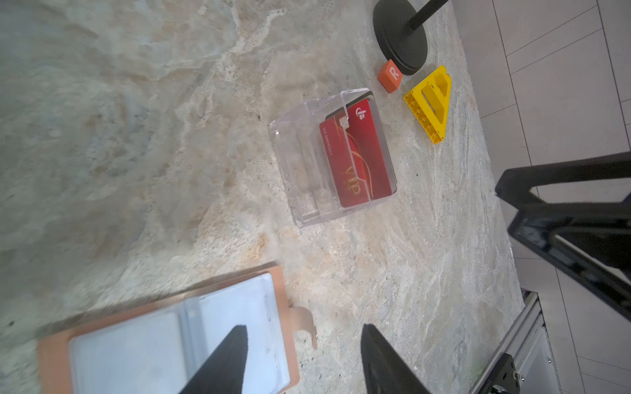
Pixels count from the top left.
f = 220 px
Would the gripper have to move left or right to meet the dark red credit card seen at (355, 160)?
From what I can see, right.

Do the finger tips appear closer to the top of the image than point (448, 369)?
Yes.

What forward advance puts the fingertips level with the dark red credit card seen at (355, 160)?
The dark red credit card seen at (355, 160) is 15.1 cm ahead.

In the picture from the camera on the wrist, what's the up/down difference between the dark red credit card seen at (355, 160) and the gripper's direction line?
2.9 cm up in the tool frame.

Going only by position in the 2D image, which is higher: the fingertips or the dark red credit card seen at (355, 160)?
The dark red credit card seen at (355, 160) is higher in the 2D image.

